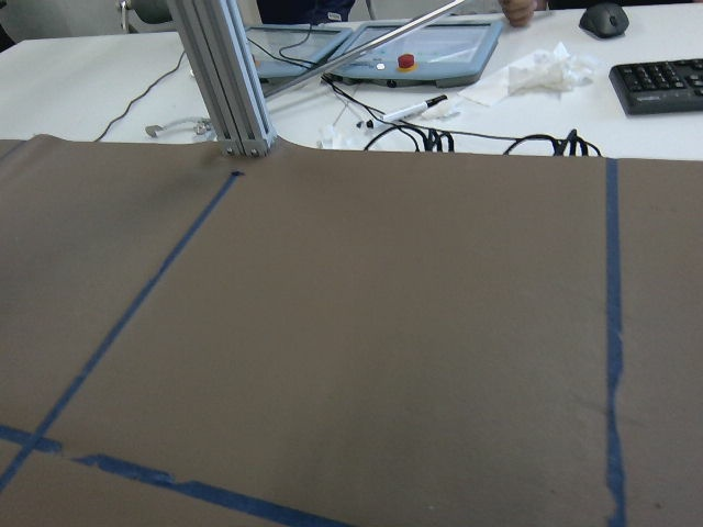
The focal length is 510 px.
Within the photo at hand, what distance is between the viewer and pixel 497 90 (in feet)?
2.73

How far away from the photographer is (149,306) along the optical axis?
46.1 cm

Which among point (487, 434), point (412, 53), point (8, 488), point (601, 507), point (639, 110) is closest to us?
point (601, 507)

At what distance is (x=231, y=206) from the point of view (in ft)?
1.81

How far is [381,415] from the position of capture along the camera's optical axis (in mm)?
348

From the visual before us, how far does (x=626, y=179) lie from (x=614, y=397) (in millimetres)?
241

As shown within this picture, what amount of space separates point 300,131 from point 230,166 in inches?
10.49

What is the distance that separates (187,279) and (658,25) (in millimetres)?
945

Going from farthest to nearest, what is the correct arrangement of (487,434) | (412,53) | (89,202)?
(412,53) > (89,202) > (487,434)

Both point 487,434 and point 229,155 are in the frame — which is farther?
point 229,155

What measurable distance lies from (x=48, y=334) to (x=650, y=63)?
892 mm

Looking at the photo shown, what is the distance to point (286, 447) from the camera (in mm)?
342

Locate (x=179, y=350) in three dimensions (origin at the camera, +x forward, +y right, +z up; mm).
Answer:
(419, -143, -73)

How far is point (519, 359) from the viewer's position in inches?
14.25

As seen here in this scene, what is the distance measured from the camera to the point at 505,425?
1.080ft

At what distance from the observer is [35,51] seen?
141.0cm

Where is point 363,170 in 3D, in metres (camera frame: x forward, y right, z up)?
(0.561, 0.011, 0.101)

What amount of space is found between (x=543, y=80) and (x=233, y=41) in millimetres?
529

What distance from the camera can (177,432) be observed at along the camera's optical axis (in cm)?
36.4

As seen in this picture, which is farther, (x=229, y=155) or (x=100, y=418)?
(x=229, y=155)

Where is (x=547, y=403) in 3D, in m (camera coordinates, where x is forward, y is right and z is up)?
(0.335, 0.128, -0.094)

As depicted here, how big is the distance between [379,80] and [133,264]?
57.8 centimetres

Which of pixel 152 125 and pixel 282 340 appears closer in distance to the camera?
pixel 282 340
